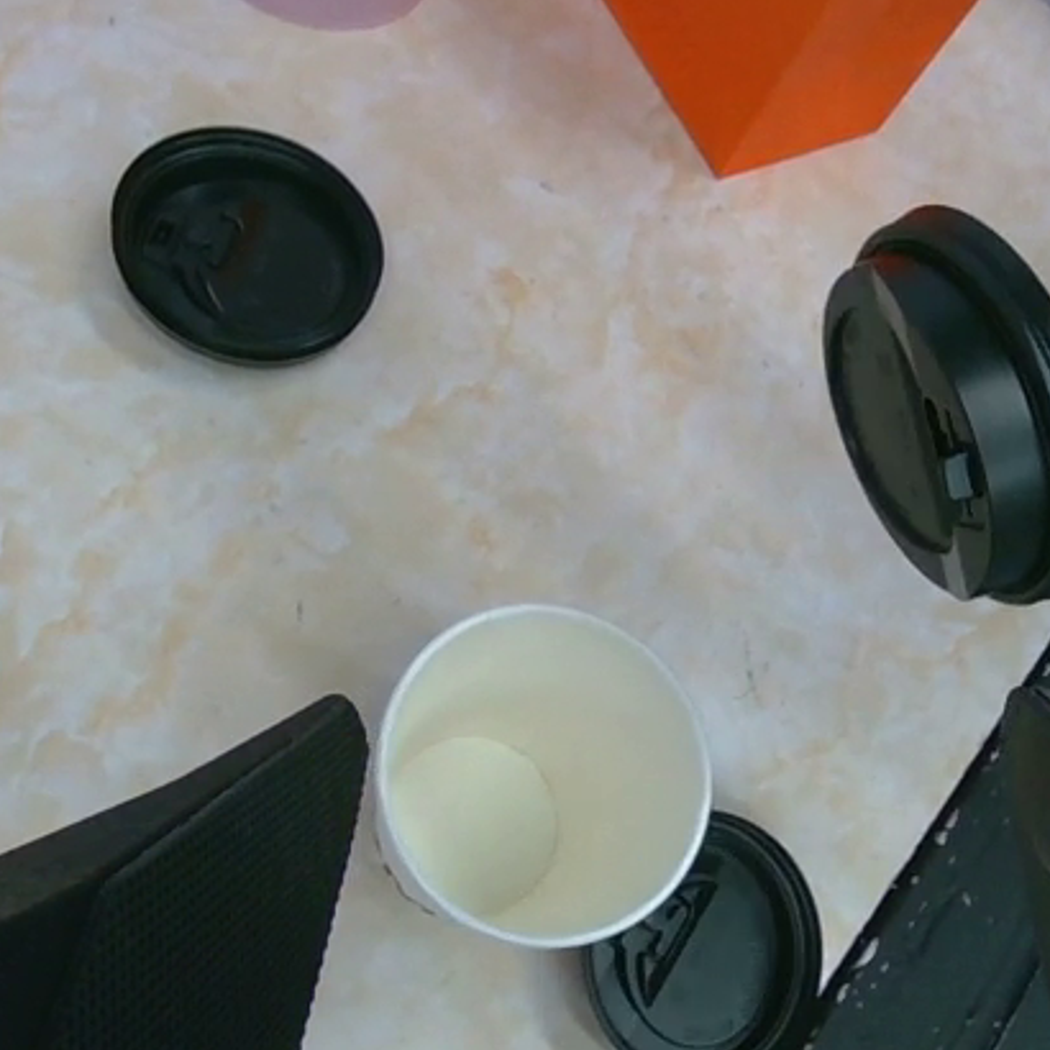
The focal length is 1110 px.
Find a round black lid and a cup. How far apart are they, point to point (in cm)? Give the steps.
Round black lid: pixel (961, 387), depth ≈ 21.0 cm
Cup: pixel (539, 767), depth ≈ 39.1 cm
Offset across the image ≈ 14.6 cm
Depth offset = 39.1 - 21.0 = 18.1 cm
Total distance = sqrt(offset across the image^2 + depth offset^2) = sqrt(14.6^2 + 18.1^2) = 23.3 cm
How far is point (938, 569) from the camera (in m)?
0.24
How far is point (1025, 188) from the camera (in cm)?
60.7
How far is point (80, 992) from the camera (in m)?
0.08
